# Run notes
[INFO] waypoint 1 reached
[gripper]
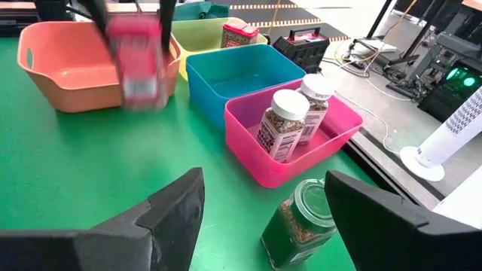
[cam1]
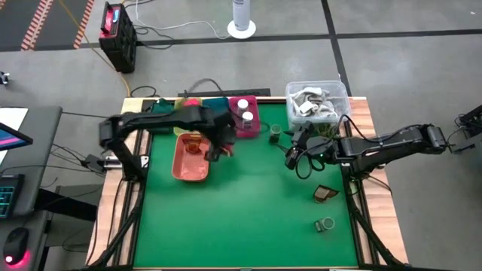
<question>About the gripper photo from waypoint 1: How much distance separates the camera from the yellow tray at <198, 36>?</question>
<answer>Its depth is about 0.548 m.</answer>
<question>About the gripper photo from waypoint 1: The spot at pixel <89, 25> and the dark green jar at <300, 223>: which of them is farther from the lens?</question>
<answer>I think the spot at pixel <89, 25>.</answer>
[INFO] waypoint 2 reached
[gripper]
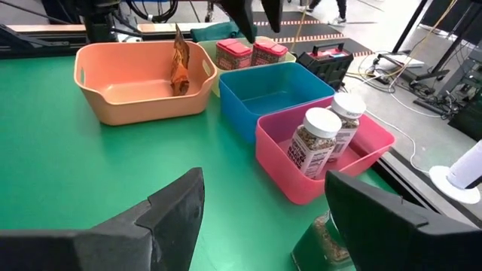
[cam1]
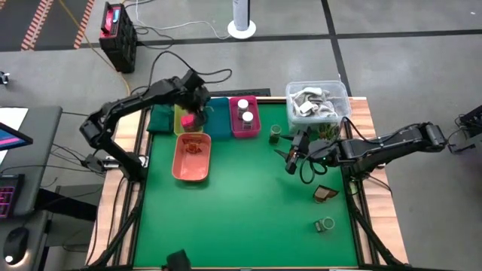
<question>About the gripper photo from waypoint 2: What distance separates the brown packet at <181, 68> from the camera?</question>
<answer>0.406 m.</answer>
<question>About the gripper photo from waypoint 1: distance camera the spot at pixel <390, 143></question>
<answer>1.803 m, roughly.</answer>
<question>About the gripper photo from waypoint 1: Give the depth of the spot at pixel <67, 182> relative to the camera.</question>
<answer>I'd estimate 0.287 m.</answer>
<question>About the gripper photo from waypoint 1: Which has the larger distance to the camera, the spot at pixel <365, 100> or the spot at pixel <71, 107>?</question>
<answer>Looks like the spot at pixel <365, 100>.</answer>
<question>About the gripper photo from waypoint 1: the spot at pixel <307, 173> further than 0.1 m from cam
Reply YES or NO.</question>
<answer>YES</answer>
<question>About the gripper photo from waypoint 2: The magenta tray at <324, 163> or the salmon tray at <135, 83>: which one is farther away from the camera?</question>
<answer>It would be the salmon tray.</answer>
